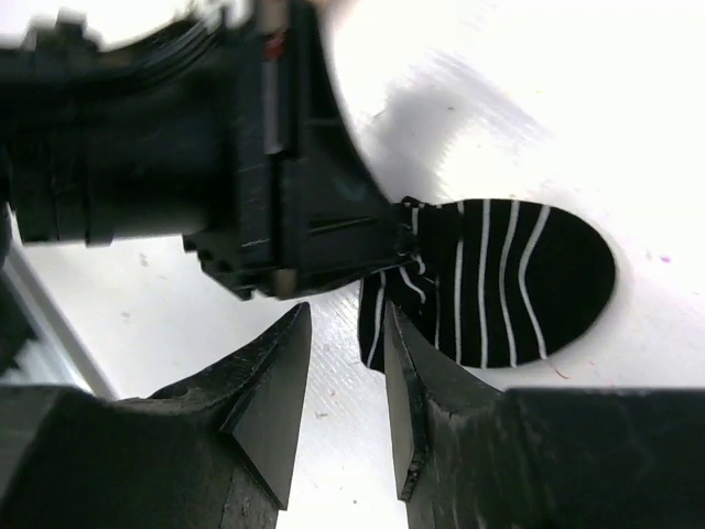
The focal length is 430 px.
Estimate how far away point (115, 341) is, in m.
0.305
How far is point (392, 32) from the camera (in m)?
0.240
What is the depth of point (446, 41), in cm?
22.8
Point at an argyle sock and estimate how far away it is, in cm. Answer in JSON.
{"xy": [508, 281], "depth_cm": 20.3}
